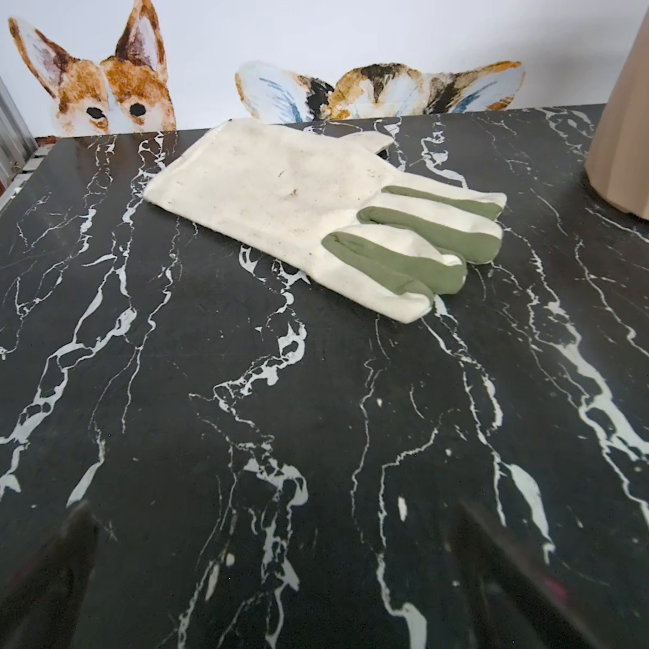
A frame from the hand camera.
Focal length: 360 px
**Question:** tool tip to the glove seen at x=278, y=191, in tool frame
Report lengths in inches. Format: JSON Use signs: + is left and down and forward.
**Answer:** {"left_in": 0.1, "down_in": -1.6, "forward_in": 9.5}

